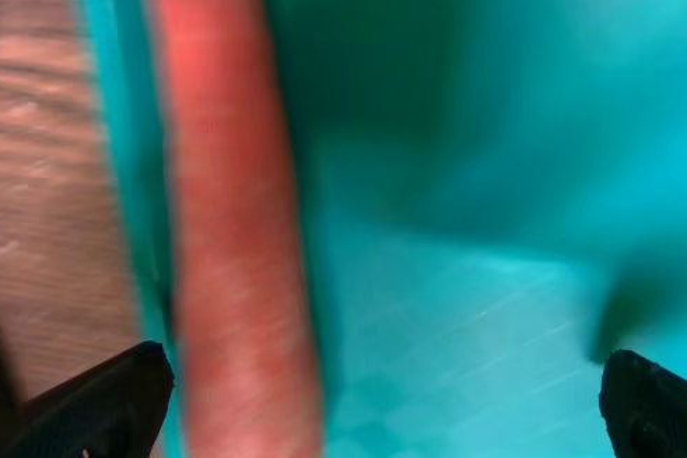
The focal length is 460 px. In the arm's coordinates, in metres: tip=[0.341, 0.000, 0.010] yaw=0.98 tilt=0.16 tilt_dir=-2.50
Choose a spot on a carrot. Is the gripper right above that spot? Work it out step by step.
Carrot: pixel (244, 329)
Spot straight below the gripper: (392, 328)
Gap right in the picture ~ -0.026 m
Gap up in the picture ~ 0.012 m
Picture right, in the arm's axes = (cos(yaw), sin(yaw)) = (cos(0.98), sin(0.98)) = (0.557, 0.830)
Picture up, in the arm's axes = (-sin(yaw), cos(yaw)) = (-0.830, 0.557)
Move = gap right * picture right + gap up * picture up = -0.026 * (0.557, 0.830) + 0.012 * (-0.830, 0.557) = (-0.024, -0.015) m
New position = tip + move = (0.341, 0.000) + (-0.024, -0.015) = (0.317, -0.015) m
Length of the move = sqrt((-0.024)**2 + (-0.015)**2) = 0.028 m
Lined up (within 0.02 m)? 0.028 >= 0.02, so no
